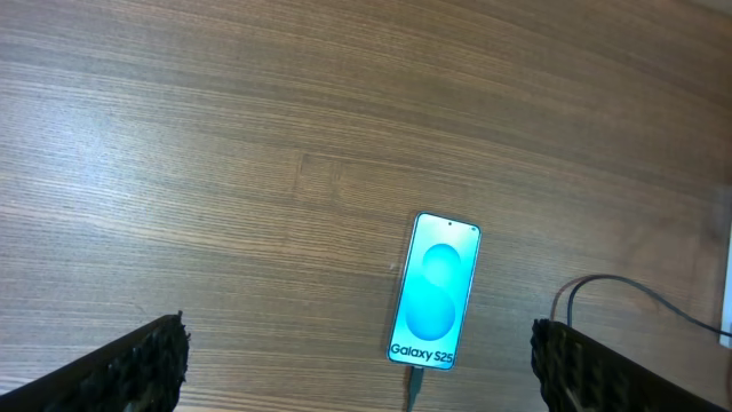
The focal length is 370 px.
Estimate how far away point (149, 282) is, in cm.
31.6
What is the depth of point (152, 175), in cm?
32.2
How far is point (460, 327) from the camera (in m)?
0.36
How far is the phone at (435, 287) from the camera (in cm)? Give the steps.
Real span ≈ 14.5 cm
Endpoints: (419, 365), (450, 218)
Span in pixels = √((450 - 419)² + (365 - 218)²) = 150 px
Depth = focal length · real span / span in pixels = 370 · 14.5 / 150 = 35.8 cm
